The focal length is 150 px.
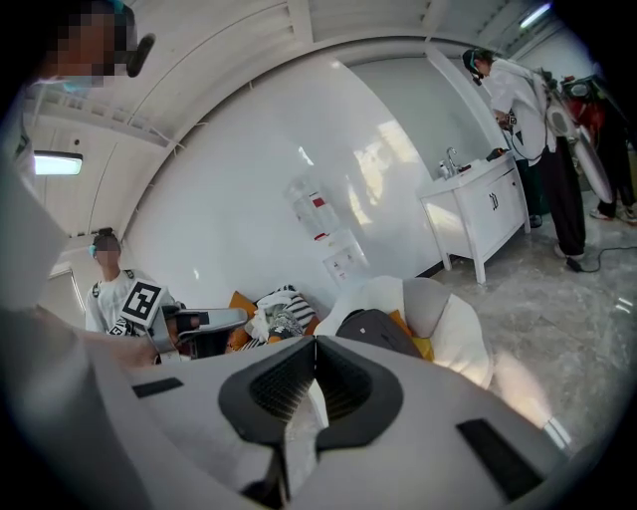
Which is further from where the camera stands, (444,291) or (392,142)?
(392,142)

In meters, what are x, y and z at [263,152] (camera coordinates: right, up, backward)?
(-0.501, 0.964, -1.156)

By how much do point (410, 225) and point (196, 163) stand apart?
7.441 feet

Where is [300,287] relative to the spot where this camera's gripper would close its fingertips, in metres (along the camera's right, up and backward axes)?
(-0.167, -0.216, -1.294)

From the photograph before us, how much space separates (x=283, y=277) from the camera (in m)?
1.39

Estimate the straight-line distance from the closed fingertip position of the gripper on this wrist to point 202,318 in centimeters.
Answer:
17.0

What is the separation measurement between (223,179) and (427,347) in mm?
2006

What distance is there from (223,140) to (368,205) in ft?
5.17

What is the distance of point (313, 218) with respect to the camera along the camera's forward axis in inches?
40.00

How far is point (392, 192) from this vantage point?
1.17 metres

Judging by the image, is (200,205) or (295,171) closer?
(295,171)

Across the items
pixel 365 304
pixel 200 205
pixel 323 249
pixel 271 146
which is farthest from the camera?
pixel 200 205

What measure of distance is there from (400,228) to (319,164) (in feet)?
2.93

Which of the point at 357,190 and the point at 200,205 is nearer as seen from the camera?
the point at 357,190

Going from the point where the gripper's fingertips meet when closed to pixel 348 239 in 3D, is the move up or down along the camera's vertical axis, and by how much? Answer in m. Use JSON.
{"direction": "up", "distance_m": 0.180}

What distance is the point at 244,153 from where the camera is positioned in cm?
116.4

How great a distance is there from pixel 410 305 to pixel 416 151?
1338 millimetres

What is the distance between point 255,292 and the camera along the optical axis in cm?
144.9

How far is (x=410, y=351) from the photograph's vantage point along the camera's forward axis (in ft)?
1.81

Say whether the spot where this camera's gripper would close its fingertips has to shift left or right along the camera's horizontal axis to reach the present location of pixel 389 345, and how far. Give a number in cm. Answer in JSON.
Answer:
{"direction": "right", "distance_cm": 33.6}

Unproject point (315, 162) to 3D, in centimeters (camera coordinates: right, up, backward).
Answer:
(-3.0, 82.1, -115.6)

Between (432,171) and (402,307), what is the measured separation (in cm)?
133.5

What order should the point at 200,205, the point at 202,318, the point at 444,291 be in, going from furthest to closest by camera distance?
the point at 200,205, the point at 444,291, the point at 202,318

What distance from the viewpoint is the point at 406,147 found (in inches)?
41.83

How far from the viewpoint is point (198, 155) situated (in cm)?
118.3

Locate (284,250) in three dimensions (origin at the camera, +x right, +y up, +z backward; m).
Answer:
(-0.309, 0.076, -1.333)

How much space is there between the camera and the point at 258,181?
47.84 inches
